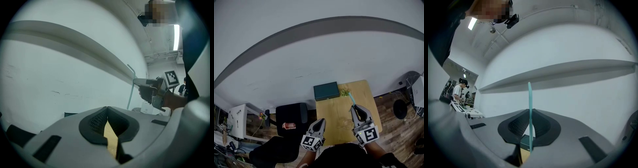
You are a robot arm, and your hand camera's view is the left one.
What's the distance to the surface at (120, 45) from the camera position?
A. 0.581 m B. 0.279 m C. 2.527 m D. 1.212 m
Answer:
A.
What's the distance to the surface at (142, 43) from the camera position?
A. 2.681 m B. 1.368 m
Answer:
B.
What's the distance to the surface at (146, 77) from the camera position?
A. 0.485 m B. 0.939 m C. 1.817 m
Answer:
C.
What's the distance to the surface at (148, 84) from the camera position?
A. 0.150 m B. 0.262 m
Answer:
A.
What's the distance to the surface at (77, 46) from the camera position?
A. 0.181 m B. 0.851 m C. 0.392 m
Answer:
C.
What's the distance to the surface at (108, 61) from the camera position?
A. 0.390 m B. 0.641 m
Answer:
B.
